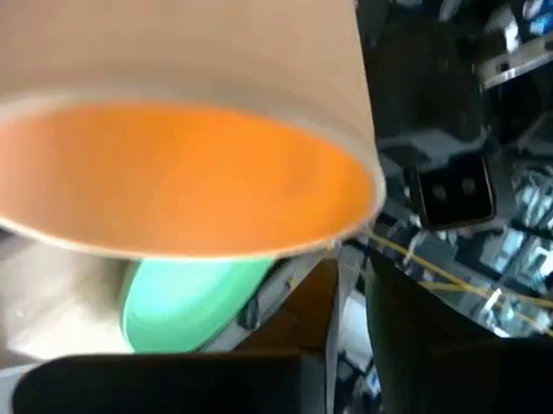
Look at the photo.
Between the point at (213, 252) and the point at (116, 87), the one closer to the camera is the point at (116, 87).
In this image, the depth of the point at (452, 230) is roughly 9.0 inches.
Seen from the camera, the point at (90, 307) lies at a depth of 14.7 inches.
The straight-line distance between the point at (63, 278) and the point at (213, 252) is 10.4 inches.
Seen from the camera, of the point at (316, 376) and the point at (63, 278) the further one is the point at (63, 278).
